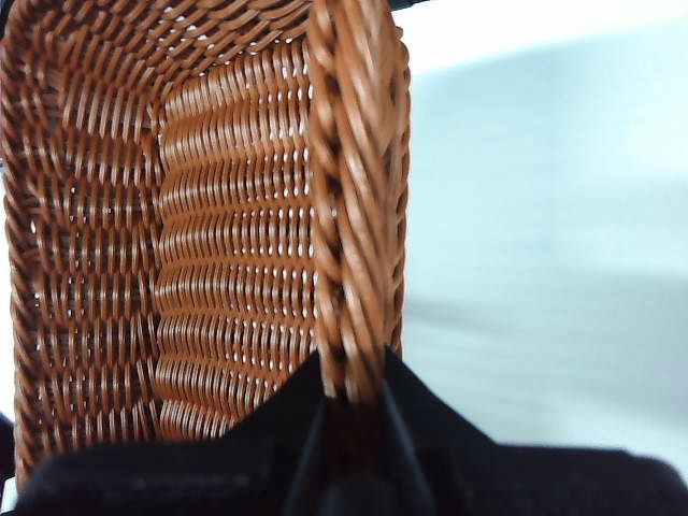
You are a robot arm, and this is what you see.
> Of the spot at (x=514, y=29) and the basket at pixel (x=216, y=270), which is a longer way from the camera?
the spot at (x=514, y=29)
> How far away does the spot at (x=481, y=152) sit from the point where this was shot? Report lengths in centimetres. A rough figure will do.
about 32 centimetres
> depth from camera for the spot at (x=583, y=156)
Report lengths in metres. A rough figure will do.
about 0.28 metres
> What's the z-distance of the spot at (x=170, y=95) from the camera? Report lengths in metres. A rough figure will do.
about 0.25 metres
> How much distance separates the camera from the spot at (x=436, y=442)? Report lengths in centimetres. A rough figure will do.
about 8 centimetres
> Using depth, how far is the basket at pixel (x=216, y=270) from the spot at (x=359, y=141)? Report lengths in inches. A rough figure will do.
about 6 inches
